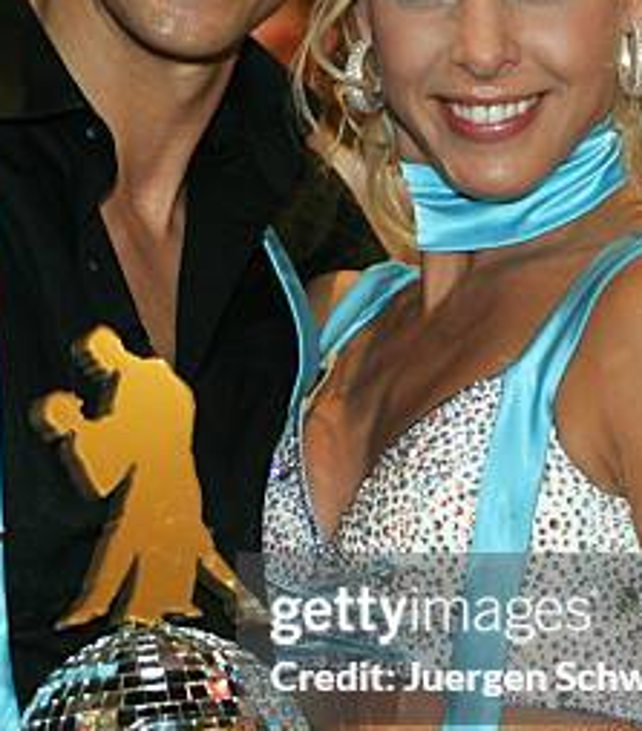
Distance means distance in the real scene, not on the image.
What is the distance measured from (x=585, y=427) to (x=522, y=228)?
223mm

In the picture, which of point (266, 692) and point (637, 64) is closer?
point (266, 692)

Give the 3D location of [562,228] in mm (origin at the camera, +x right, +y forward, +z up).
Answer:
(178, 2117, 101)

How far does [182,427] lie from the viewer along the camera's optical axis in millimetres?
2080

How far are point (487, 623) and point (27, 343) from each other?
0.38m

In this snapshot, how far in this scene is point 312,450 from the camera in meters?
2.17

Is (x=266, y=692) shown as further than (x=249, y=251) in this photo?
No

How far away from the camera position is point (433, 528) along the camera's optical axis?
6.54ft

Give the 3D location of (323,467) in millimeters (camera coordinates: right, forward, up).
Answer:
(2, 2151, -77)

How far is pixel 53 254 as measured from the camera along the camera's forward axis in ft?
6.72

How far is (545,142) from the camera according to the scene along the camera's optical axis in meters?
2.09

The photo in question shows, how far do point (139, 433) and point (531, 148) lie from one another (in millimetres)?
353

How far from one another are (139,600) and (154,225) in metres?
0.33

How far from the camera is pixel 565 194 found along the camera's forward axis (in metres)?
2.11

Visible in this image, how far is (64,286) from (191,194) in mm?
220

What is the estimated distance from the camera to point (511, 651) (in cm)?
195

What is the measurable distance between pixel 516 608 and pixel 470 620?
0.04 m

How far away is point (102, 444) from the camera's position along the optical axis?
2.02 m

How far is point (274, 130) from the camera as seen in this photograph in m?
2.29

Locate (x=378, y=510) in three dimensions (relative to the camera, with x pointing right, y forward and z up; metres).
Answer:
(0.04, 2.03, -0.10)
